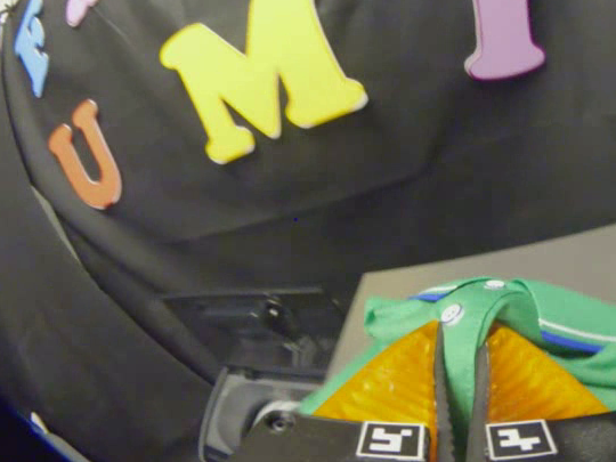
Looking at this photo, is the spot at pixel x=553, y=162 farther from the camera than the spot at pixel x=564, y=277?
[a] No
[b] Yes
b
Need the farther of the spot at pixel x=509, y=184 and the spot at pixel x=333, y=261 from the camera.
[a] the spot at pixel x=333, y=261
[b] the spot at pixel x=509, y=184
a
Camera-to-spot at pixel x=586, y=169 range?
[a] 168.5 cm
[b] 306.9 cm
[c] 50.8 cm
[d] 92.5 cm
c
I want to know how far the spot at pixel x=527, y=53 is from the camera.
[a] 134.0 cm
[b] 77.8 cm
[c] 26.2 cm
[d] 45.2 cm
d
distance from camera to the spot at pixel x=290, y=315?
[a] 86.1 cm
[b] 48.4 cm
b
